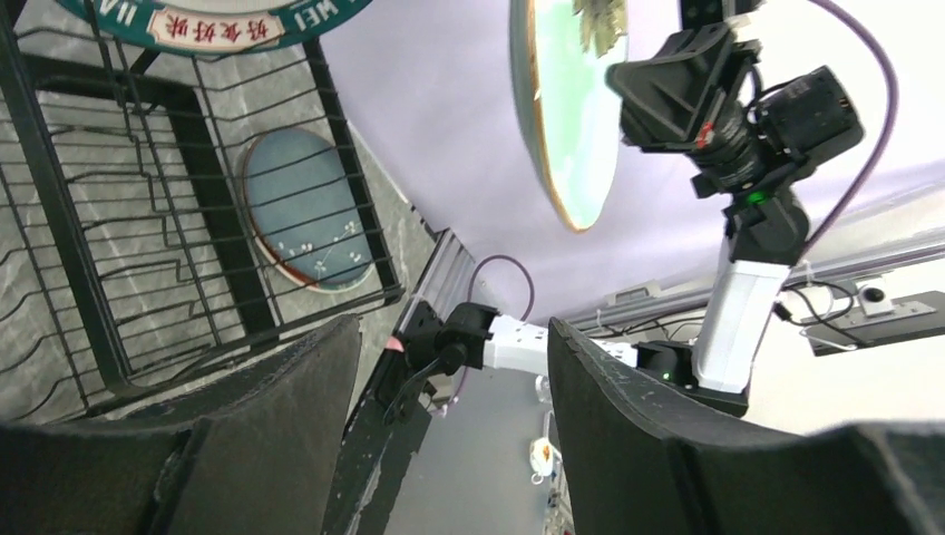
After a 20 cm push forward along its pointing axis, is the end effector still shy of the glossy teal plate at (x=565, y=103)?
no
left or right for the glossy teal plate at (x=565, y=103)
right
